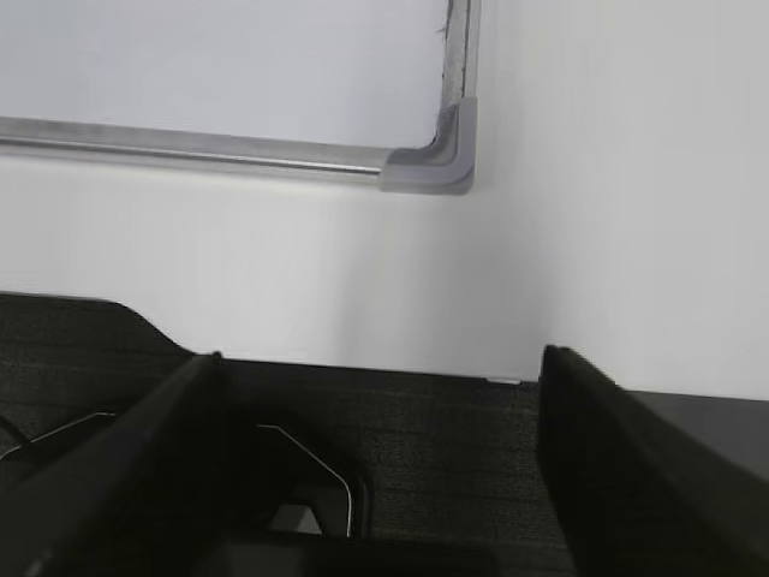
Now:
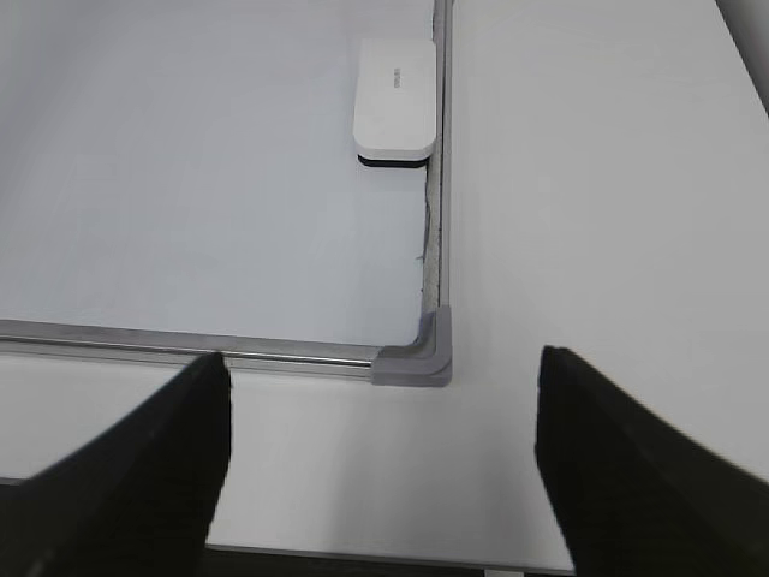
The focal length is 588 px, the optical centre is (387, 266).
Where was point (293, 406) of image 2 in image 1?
[293, 217]
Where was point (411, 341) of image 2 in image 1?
[428, 143]
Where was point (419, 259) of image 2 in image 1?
[441, 31]
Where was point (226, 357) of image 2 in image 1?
[211, 161]
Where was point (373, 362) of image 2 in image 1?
[382, 169]
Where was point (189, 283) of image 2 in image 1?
[156, 62]
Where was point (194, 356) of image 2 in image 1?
[171, 158]
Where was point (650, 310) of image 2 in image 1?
[719, 101]
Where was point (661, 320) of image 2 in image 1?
[729, 113]
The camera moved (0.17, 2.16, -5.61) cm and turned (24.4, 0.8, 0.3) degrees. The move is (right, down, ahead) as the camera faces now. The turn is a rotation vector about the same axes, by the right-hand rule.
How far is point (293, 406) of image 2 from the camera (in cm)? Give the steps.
Same point in image 1: (293, 217)
Lens distortion: small
With the camera's turn undone = (293, 217) rotated by (-24.4, -0.8, -0.3) degrees = (279, 477)
Parallax in y = 477 - 406 = 71 px
Pixels from centre = 477 - 266 = 211 px
Depth = (focal length * move down - pixels from centre * move ahead) / parallax = (588 * 2.16 - 211 * (-5.61)) / 71 = (1270.08 - (-1183.71)) / 71 = 2453.79 / 71 = 34.6 cm
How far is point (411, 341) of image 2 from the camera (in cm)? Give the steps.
Same point in image 1: (428, 143)
Lens distortion: small
With the camera's turn undone = (428, 143) rotated by (-24.4, -0.8, -0.3) degrees = (420, 397)
Parallax in y = 397 - 341 = 56 px
Pixels from centre = 397 - 266 = 131 px
Depth = (focal length * move down - pixels from centre * move ahead) / parallax = (588 * 2.16 - 131 * (-5.61)) / 56 = (1270.08 - (-734.91)) / 56 = 2004.99 / 56 = 35.8 cm
